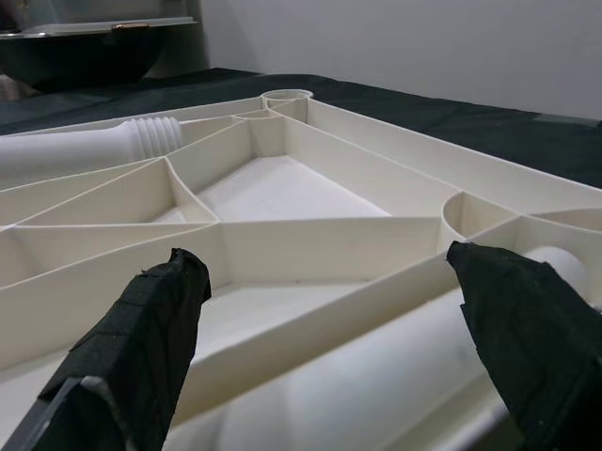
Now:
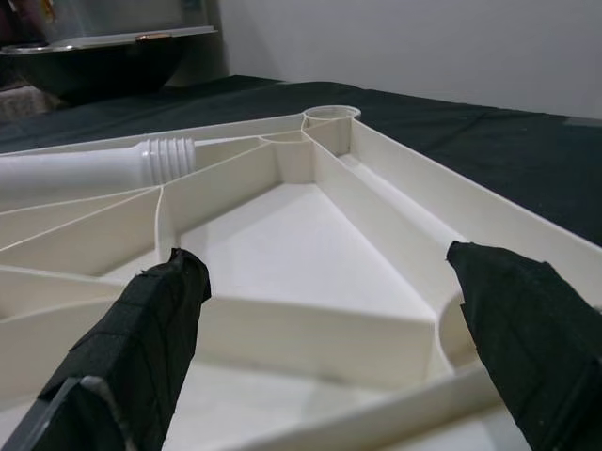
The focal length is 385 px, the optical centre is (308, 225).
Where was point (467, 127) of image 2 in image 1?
[442, 119]
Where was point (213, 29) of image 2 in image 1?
[193, 20]
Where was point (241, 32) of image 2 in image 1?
[221, 24]
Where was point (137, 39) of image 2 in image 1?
[113, 28]
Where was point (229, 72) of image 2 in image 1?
[210, 65]
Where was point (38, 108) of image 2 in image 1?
[10, 96]
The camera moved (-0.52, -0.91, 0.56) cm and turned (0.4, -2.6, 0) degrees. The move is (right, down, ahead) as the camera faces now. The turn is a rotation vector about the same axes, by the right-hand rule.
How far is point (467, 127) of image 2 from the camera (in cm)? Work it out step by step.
Same point in image 1: (442, 119)
Lens distortion: small
With the camera's turn undone = (442, 119) rotated by (-0.4, 2.6, 0) degrees = (462, 120)
Shift in y = 120 − 127 = -7 px, too small to triangulate
Depth ≈ 46.3 cm
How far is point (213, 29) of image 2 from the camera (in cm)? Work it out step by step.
Same point in image 1: (193, 20)
Lens distortion: small
With the camera's turn undone = (193, 20) rotated by (-0.4, 2.6, 0) degrees = (212, 26)
Shift in y = 26 − 29 = -3 px, too small to triangulate
Depth ≈ 81.7 cm
